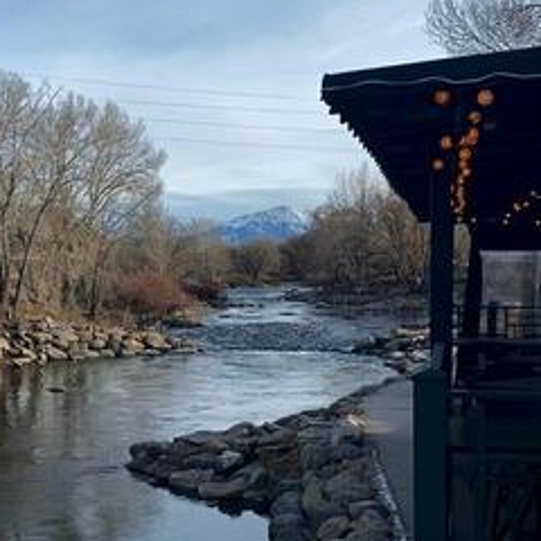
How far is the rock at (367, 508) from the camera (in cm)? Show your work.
Opposite edges: (348, 508), (387, 510)
True size ≈ 39.6 cm
Size in pixels = √((387 − 348)² + (510 − 508)²) = 39 px
Focal length ≈ 930 px
Depth = focal length × true size / size in pixels = 930 × 39.6 / 39 = 944.3 cm
